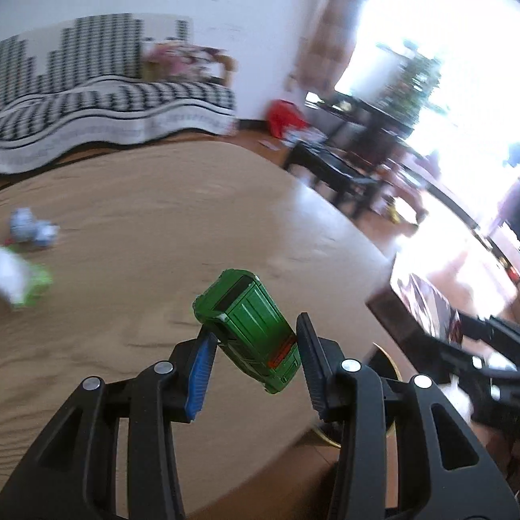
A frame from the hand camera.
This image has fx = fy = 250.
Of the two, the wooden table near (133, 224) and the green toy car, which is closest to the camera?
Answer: The green toy car, it seems.
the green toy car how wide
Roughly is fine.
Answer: 34 millimetres
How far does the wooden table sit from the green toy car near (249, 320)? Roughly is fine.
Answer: Best guess: 245 millimetres.
